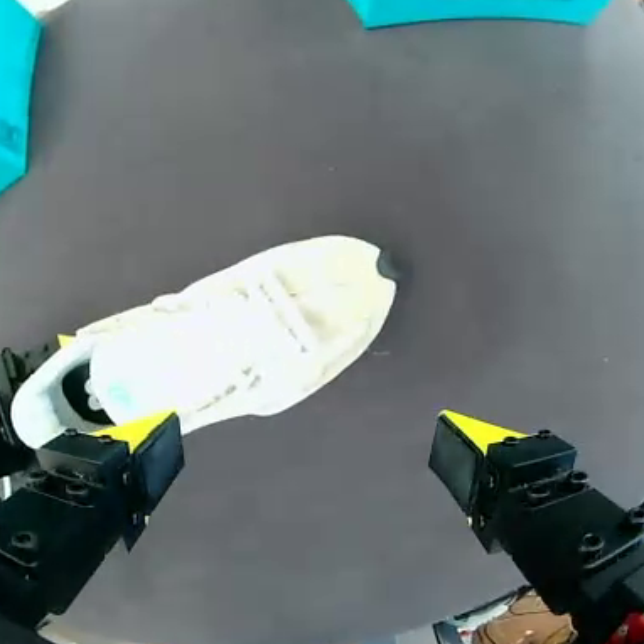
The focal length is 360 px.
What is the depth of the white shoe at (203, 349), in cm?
20.4
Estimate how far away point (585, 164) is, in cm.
27.2
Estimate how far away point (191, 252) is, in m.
0.285
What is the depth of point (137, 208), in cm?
29.0
